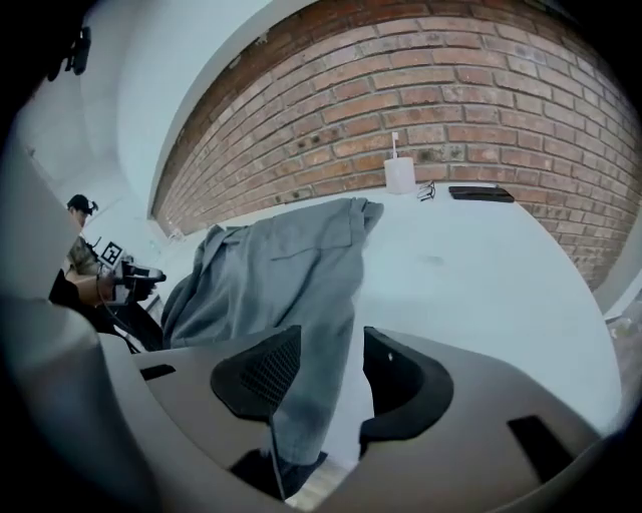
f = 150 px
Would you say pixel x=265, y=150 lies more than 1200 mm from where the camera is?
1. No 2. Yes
1
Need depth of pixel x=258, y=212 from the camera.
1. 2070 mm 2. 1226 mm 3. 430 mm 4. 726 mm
4
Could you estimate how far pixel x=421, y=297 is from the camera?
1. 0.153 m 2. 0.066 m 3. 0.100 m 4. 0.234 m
1
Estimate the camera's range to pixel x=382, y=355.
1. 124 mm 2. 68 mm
2
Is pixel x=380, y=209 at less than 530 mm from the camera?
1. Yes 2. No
1
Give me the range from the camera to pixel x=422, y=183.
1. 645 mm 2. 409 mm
2
